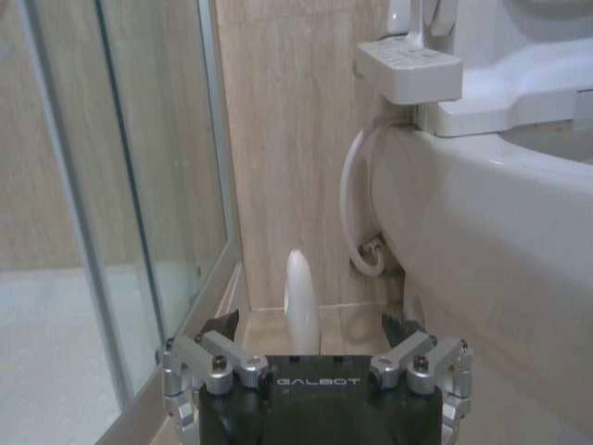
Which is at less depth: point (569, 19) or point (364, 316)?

point (569, 19)

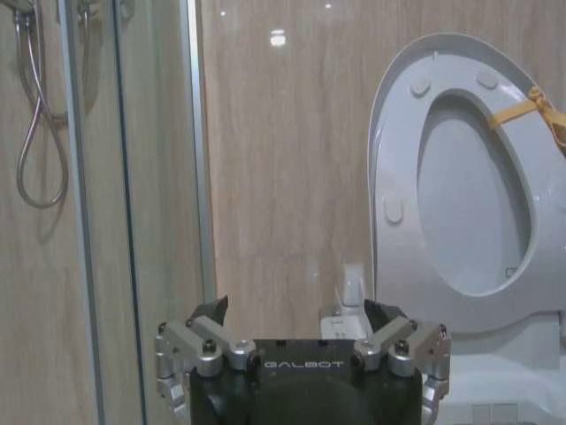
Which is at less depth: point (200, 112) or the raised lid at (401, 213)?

the raised lid at (401, 213)

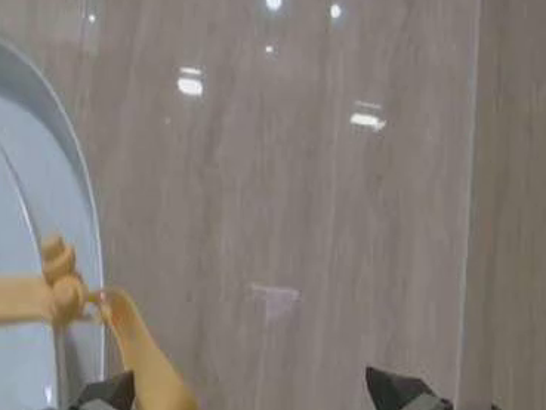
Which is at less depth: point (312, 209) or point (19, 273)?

point (19, 273)

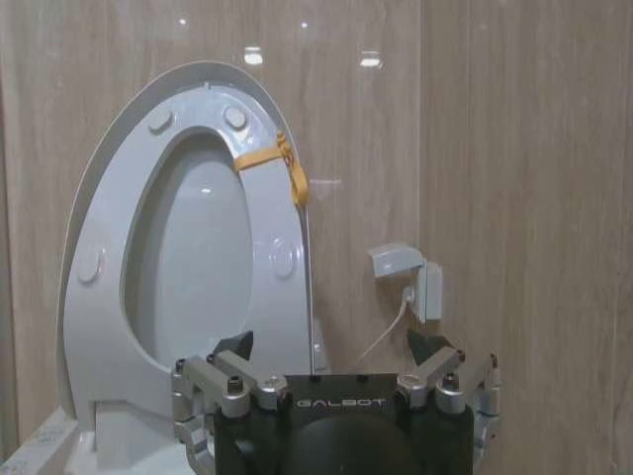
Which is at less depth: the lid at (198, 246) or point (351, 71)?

the lid at (198, 246)

